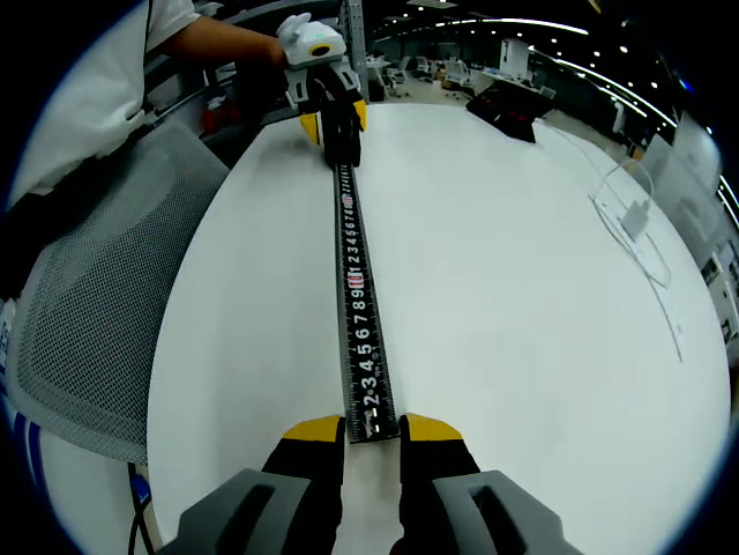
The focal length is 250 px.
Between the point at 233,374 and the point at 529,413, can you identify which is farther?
the point at 233,374

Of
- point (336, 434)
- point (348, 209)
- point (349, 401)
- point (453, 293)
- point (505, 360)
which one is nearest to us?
point (336, 434)

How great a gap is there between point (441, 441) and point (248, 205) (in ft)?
0.970

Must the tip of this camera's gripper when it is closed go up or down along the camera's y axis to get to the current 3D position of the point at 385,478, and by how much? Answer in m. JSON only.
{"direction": "down", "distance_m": 0.041}

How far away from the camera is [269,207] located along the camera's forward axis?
244 mm

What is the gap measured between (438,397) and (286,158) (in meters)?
0.367

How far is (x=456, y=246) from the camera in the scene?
19.7 centimetres

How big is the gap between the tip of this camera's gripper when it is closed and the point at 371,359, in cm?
2.8

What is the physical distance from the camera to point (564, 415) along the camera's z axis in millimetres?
116

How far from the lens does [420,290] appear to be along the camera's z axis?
0.175 meters

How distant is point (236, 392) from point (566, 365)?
238 millimetres

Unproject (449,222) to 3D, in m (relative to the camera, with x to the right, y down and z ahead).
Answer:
(0.073, -0.068, 0.214)

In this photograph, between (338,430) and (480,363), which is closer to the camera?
(338,430)

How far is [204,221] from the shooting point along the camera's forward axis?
0.248 metres

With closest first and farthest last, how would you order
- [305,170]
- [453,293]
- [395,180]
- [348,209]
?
[453,293] → [348,209] → [395,180] → [305,170]

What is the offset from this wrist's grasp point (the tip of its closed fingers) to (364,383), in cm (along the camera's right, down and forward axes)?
(-0.8, -1.3, 0.3)

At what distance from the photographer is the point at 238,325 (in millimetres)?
166

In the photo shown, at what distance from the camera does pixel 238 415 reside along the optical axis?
13.0 cm

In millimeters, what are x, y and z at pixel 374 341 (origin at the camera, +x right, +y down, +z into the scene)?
(2, 28, 144)

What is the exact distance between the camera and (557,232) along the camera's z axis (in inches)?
8.16

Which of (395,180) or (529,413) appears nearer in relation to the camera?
(529,413)

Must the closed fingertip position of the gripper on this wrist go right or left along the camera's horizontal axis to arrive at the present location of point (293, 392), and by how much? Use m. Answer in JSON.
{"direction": "left", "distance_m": 0.053}

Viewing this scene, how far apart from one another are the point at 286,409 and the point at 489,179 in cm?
31.9

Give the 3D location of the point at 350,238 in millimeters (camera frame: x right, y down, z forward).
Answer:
(-17, -45, 193)

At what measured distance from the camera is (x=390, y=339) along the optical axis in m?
0.156

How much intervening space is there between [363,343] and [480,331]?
0.267ft

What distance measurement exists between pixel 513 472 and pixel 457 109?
68.4 centimetres
